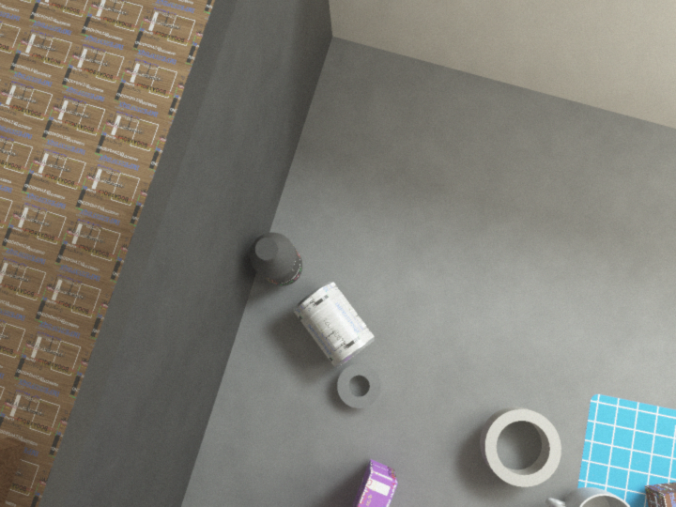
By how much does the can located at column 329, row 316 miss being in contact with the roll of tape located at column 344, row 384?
0.8 cm

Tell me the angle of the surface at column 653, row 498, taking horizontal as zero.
90°

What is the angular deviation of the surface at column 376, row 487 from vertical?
90°

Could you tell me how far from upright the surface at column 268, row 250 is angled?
90°

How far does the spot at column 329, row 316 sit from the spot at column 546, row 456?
37.2 cm

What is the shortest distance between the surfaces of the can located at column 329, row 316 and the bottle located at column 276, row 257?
3.7 cm

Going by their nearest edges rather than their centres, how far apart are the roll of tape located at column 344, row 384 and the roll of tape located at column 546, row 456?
16.2 cm

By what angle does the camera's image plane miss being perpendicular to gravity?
9°

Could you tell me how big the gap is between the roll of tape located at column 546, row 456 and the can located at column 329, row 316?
20.7 cm

